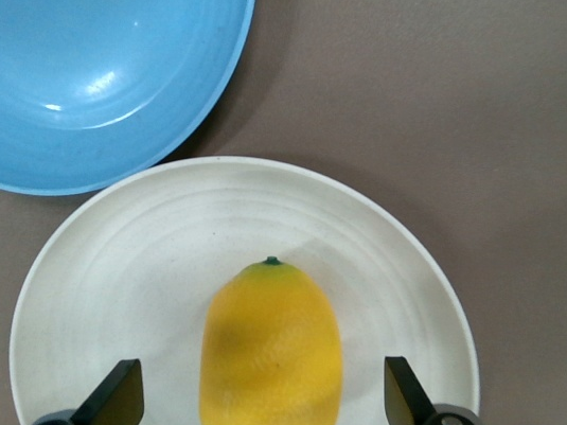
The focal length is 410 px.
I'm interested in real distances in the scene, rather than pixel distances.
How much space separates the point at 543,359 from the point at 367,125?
0.490ft

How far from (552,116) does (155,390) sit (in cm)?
24.4

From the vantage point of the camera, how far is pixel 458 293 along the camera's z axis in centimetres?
20.3

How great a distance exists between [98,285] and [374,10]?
190 mm

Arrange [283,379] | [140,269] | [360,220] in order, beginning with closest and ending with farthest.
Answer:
[283,379], [360,220], [140,269]

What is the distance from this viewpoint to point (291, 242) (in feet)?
0.653

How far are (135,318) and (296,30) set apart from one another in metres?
0.167

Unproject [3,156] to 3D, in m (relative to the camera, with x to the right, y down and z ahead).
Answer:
(-0.129, -0.026, 0.190)

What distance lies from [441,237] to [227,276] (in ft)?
0.355

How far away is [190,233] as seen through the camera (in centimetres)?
20.3

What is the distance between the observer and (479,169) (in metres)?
0.192

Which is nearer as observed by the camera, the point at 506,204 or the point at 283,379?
the point at 283,379

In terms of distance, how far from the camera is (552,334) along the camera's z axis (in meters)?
0.202

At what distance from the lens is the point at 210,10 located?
18.0cm

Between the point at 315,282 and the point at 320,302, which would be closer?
the point at 320,302

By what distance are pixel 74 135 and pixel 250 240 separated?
99mm

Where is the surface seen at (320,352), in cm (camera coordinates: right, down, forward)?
(1.5, 5.6, 16.3)

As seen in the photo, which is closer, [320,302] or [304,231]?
[320,302]

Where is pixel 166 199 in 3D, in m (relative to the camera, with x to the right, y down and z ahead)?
(-0.055, -0.006, 0.193)

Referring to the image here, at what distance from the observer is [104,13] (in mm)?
193

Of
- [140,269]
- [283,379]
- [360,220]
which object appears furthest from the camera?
[140,269]

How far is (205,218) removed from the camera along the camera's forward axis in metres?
0.200

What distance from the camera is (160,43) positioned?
0.630ft
